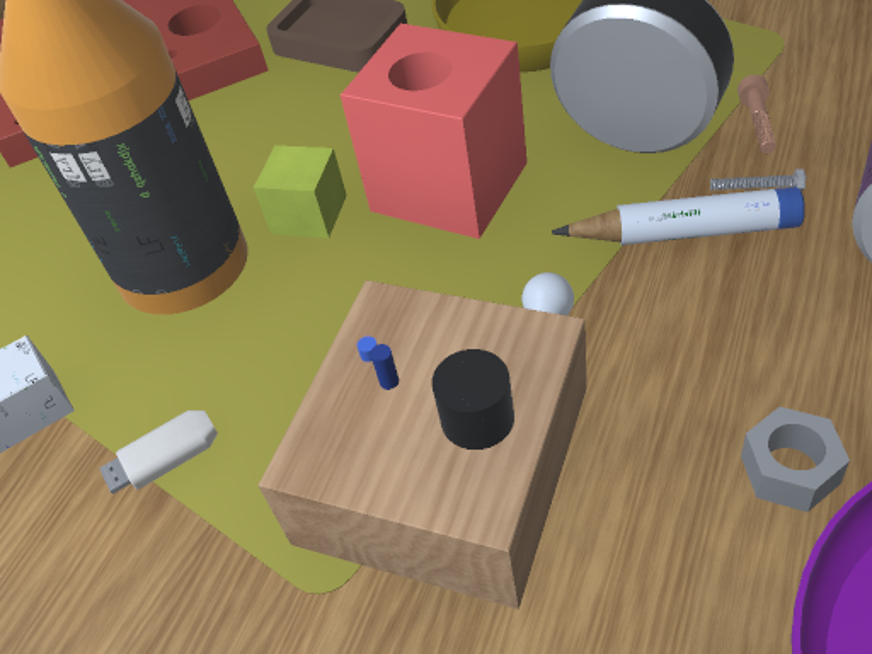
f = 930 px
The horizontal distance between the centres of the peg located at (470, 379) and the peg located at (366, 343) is 2.1 inches.
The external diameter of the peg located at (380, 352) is 0.3 inches.
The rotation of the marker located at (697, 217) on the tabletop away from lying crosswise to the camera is 0 deg.
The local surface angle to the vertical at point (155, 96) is 0 deg.
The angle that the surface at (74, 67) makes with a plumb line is 31 deg.
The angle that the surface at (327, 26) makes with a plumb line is 90 deg.
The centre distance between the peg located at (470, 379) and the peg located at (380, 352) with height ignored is 1.5 inches.
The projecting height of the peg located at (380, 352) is 0.7 inches.
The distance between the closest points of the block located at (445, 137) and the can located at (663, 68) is 0.9 inches.
